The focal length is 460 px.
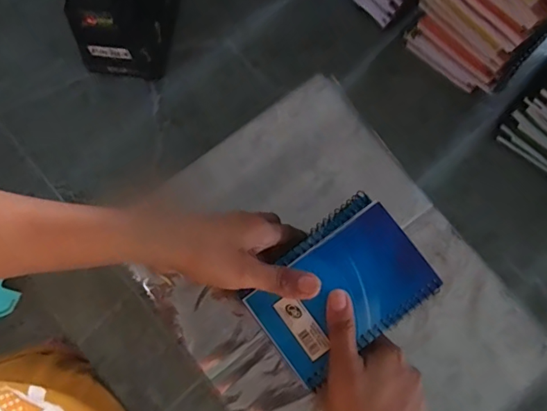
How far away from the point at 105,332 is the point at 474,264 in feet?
1.099

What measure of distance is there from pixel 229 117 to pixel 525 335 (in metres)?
0.333

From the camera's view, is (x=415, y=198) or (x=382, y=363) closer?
(x=382, y=363)

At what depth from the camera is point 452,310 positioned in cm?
40.6

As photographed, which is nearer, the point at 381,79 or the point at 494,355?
the point at 494,355

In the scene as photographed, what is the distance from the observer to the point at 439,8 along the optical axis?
0.391 meters

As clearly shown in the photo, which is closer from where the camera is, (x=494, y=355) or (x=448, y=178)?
(x=494, y=355)

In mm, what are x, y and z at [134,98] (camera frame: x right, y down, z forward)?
(-139, -106, 455)

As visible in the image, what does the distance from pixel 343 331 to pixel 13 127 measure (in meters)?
0.368

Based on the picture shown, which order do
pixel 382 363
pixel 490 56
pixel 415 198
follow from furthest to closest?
pixel 415 198 > pixel 490 56 > pixel 382 363

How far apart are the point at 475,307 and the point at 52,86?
1.495 feet

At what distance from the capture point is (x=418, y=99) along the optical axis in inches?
18.24

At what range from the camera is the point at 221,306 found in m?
0.408

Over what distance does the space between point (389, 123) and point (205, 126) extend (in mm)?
183

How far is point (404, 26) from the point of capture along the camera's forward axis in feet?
1.557

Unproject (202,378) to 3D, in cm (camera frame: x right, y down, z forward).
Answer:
(-6.1, 14.7, 39.1)

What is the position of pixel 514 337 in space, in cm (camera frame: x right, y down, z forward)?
(21.1, 11.6, 40.0)

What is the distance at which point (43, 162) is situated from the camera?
1.441 ft

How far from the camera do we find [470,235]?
424 millimetres

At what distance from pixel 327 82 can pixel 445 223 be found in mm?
178

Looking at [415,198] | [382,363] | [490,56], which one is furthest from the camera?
[415,198]

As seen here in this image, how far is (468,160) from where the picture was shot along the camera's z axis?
0.444 m

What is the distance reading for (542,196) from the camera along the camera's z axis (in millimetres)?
430
